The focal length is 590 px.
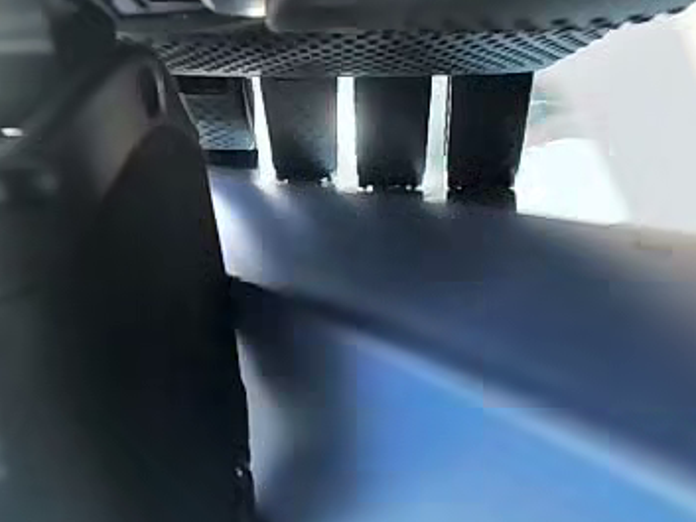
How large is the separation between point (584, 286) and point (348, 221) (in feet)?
0.115

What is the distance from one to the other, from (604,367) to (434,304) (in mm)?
19

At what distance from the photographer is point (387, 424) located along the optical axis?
0.221 ft

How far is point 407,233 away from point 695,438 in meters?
0.045

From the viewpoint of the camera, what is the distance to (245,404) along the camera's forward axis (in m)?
0.081

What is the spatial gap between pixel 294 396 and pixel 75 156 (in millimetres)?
40

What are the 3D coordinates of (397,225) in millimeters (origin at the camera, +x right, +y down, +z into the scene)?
(7, -5, 88)

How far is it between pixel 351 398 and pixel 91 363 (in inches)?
1.12

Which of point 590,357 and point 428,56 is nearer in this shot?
point 590,357

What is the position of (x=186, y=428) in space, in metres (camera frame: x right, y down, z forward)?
(-0.018, 0.019, 0.067)

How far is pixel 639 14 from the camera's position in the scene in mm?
63

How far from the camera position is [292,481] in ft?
0.267

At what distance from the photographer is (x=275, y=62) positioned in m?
0.084

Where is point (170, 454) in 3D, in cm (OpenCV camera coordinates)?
(-1.9, 2.1, 6.5)

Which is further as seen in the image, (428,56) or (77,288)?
(428,56)

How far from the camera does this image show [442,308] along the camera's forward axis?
0.067 meters

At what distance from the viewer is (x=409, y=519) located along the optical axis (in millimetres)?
71

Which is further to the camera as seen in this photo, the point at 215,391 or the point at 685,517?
the point at 215,391

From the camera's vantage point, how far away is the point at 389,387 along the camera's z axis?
0.065 meters

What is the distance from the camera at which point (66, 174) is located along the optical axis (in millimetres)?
47
